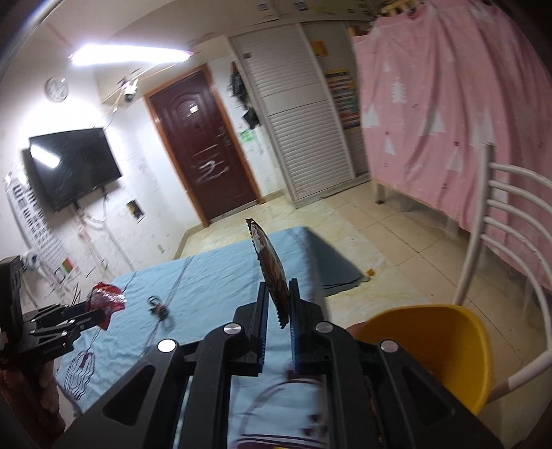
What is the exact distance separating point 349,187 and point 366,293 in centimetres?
150.7

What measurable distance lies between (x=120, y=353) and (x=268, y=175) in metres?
2.633

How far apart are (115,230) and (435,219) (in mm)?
2484

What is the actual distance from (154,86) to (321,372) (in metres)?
2.949

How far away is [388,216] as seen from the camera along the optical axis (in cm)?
156.2

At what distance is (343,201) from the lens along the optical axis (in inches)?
81.06

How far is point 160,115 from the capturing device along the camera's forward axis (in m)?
2.066

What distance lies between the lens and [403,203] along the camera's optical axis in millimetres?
1534

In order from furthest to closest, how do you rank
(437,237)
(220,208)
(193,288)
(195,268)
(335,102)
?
1. (220,208)
2. (335,102)
3. (437,237)
4. (195,268)
5. (193,288)

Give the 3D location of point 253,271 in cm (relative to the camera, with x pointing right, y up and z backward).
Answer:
(-3.5, -5.4, -31.6)

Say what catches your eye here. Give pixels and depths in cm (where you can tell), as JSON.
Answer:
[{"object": "white chair", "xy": [476, 230]}, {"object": "flat brown wrapper", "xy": [269, 266], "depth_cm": 10.5}, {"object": "black coiled cable", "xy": [159, 309]}, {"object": "yellow bin", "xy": [435, 342], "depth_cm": 26.2}]

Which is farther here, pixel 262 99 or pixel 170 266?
pixel 262 99

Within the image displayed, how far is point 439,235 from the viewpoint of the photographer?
1.149 m

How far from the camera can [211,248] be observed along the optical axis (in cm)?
220.9

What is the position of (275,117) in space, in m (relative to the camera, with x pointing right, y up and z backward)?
(-0.010, 1.135, -1.821)

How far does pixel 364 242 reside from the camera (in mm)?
1431

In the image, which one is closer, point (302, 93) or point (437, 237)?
point (437, 237)

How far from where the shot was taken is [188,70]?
1835 millimetres
